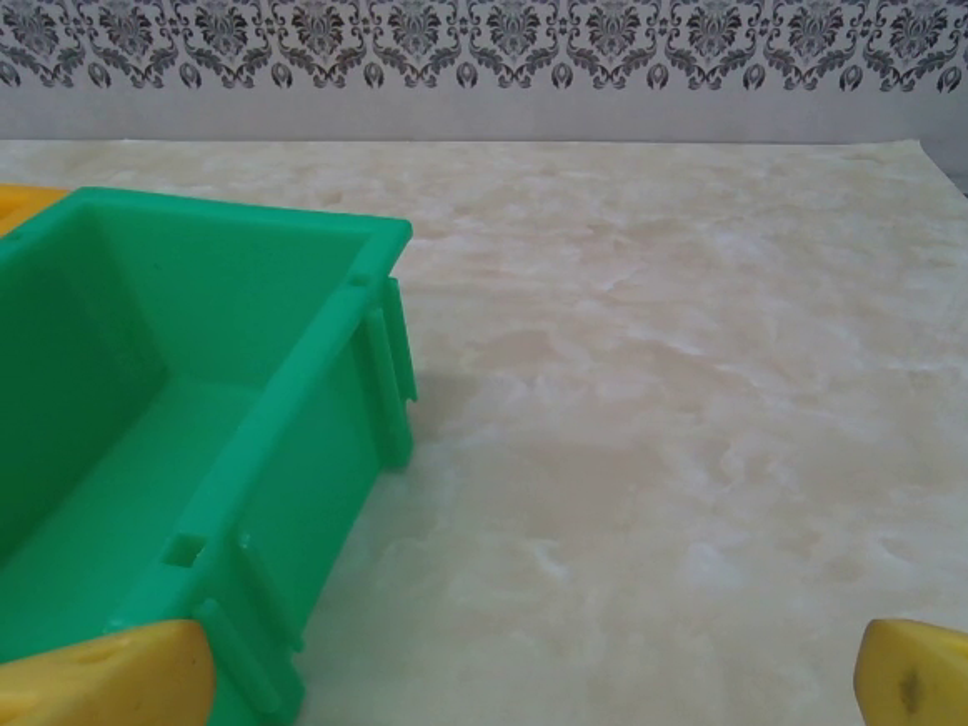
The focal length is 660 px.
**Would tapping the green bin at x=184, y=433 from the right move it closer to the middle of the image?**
no

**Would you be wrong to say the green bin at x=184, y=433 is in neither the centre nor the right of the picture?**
no

